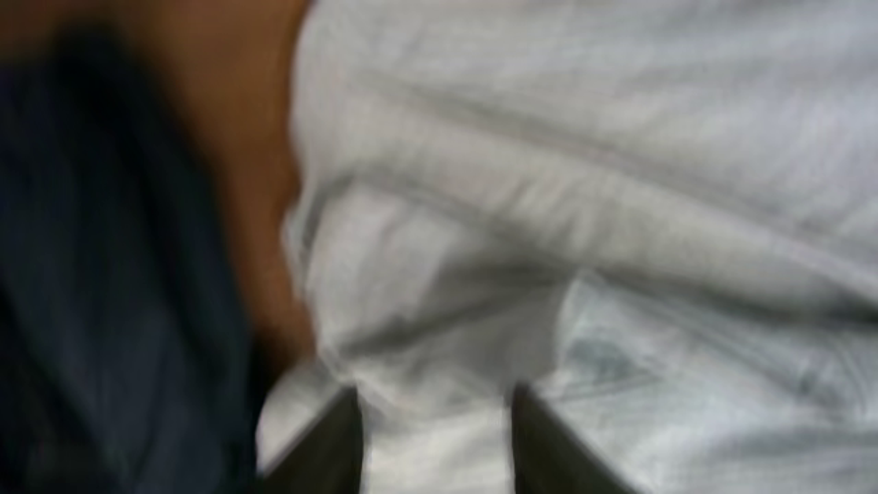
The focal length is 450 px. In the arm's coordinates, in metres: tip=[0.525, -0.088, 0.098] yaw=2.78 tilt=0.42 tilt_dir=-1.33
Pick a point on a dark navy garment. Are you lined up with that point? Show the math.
Dark navy garment: pixel (129, 412)
Going straight down, the gripper lands at: (488, 312)
Error right in the picture ≈ -0.152 m
Error up in the picture ≈ -0.051 m
Picture right, in the arm's axes = (cos(yaw), sin(yaw)) = (cos(2.78), sin(2.78)) = (-0.935, 0.354)
Picture up, in the arm's axes = (-sin(yaw), cos(yaw)) = (-0.354, -0.935)
Move = error right × picture right + error up × picture up = -0.152 × (-0.935, 0.354) + (-0.051) × (-0.354, -0.935) = (0.160, -0.006) m
New position = tip + move = (0.525, -0.088) + (0.160, -0.006) = (0.685, -0.094) m
Length of the move = √(0.160² + (-0.006)²) = 0.160 m
Lined up (within 0.02 m)? 0.160 ≥ 0.02, so no
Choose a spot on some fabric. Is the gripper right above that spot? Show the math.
Fabric: pixel (583, 221)
Going straight down, the gripper lands at: (488, 312)
Error right in the picture ≈ 0.035 m
Error up in the picture ≈ 0.035 m
Picture right, in the arm's axes = (cos(yaw), sin(yaw)) = (cos(2.78), sin(2.78)) = (-0.935, 0.354)
Picture up, in the arm's axes = (-sin(yaw), cos(yaw)) = (-0.354, -0.935)
Move = error right × picture right + error up × picture up = 0.035 × (-0.935, 0.354) + 0.035 × (-0.354, -0.935) = (-0.045, -0.020) m
New position = tip + move = (0.525, -0.088) + (-0.045, -0.020) = (0.480, -0.108) m
Length of the move = √((-0.045)² + (-0.020)²) = 0.049 m
Lined up (within 0.02 m)? 0.049 ≥ 0.02, so no
